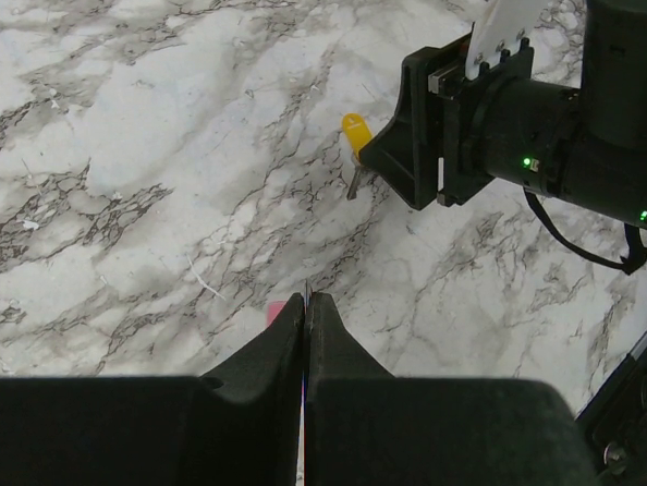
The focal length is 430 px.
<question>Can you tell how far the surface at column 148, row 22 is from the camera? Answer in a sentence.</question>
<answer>Relative to the camera, the surface at column 148, row 22 sits at a depth of 13.0 inches.</answer>
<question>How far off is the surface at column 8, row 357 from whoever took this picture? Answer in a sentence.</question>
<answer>From where the picture was taken, the surface at column 8, row 357 is about 10.3 inches away.</answer>
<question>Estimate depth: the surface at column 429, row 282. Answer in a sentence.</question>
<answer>The surface at column 429, row 282 lies at roughly 14.8 inches from the camera.</answer>
